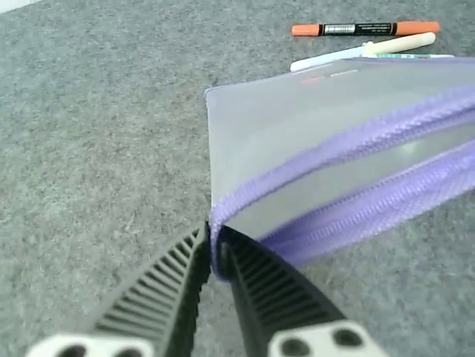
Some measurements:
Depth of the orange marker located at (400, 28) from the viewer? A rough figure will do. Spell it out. thirty-three centimetres
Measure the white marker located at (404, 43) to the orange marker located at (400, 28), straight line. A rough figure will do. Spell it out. two centimetres
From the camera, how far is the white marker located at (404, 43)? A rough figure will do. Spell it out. thirty-two centimetres
